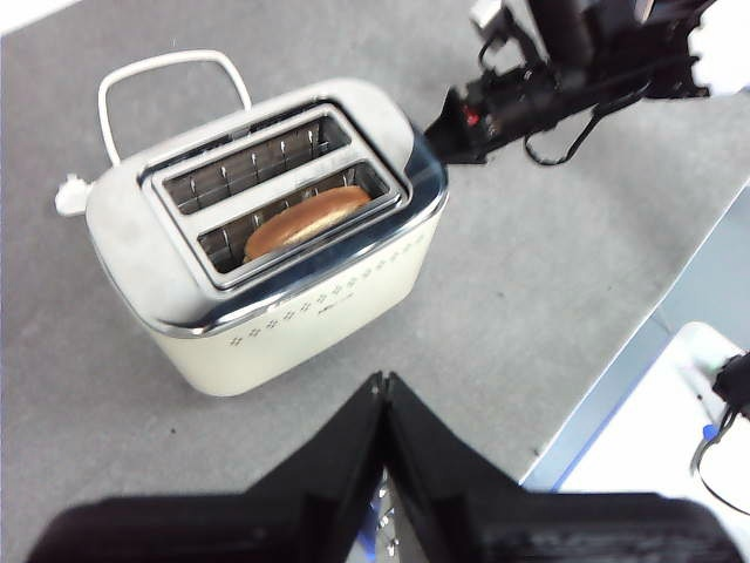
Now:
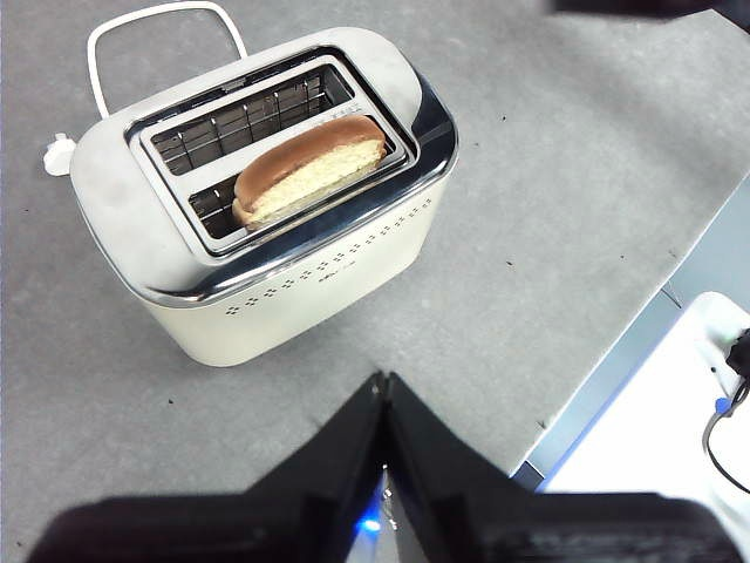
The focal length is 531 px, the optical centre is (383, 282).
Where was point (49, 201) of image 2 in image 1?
[60, 238]
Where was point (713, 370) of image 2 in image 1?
[699, 397]
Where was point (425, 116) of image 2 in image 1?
[417, 159]
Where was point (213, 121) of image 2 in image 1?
[222, 166]
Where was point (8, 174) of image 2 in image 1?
[21, 213]
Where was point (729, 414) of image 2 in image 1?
[717, 441]
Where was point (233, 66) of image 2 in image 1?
[239, 115]
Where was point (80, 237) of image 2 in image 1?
[89, 273]
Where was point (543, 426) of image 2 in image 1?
[536, 453]
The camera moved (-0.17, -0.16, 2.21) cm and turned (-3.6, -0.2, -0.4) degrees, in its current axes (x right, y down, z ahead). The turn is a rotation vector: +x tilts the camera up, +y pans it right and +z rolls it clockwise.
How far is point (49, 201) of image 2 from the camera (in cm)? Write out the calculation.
Match in image 1: (60, 238)
Lens distortion: small
Without the rotation = (60, 238) rotated by (3.6, 0.2, 0.4) degrees = (61, 202)
Disparity in x = 61 - 49 = 12 px
Pixels from centre = 61 - 383 = -322 px
Depth = (focal length · move right - pixels from centre · move ahead) / disparity = (531 · (-0.17) - (-322) · 2.21) / 12 = (-90.27 - (-711.62)) / 12 = 621.35 / 12 = 51.8 cm
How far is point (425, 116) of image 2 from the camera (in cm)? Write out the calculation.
Match in image 1: (417, 159)
Lens distortion: small
Without the rotation = (417, 159) rotated by (3.6, 0.2, 0.4) degrees = (420, 123)
Disparity in y = 123 - 116 = 7 px, too small to triangulate
Estimated depth ≈ 38.6 cm
